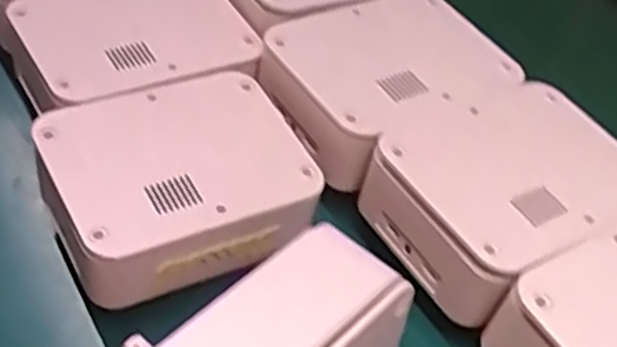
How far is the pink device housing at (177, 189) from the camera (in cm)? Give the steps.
Opposite edges: (58, 234), (308, 152)
Actual span ≈ 13.5 cm
Span in the image = √((308 − 58)² + (234 − 152)²) = 263 px
Focal length ≈ 790 px
Distance = focal length × actual span / span in the image = 790 × 13.5 / 263 = 40.6 cm
